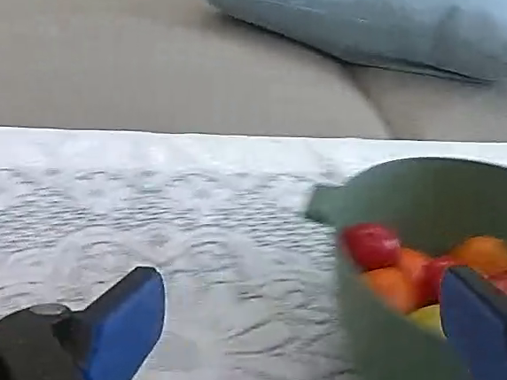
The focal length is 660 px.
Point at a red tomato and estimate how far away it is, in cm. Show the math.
Position in the image: (369, 243)
Opposite edges: (345, 250), (399, 242)
Span in pixels = sqrt((399 - 345)^2 + (250 - 242)^2) = 55 px
Real span ≈ 3.1 cm
Depth = focal length * real span / span in pixels = 660 * 3.1 / 55 = 37.2 cm
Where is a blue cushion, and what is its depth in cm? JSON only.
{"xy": [384, 7], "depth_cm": 82.5}
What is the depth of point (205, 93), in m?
0.693
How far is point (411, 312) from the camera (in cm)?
33.0
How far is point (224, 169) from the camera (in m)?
0.540
